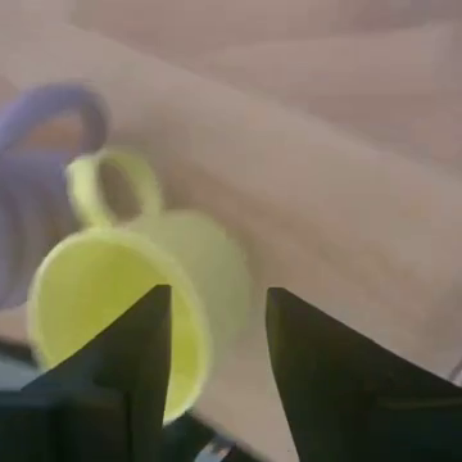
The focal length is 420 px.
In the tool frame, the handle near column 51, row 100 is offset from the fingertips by 2.7 inches to the left, 1.8 inches up and 3.8 inches forward.
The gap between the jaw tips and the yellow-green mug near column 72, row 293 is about 4.3 inches.
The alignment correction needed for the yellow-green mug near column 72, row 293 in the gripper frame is 2.5 inches to the left and 1.6 inches down.
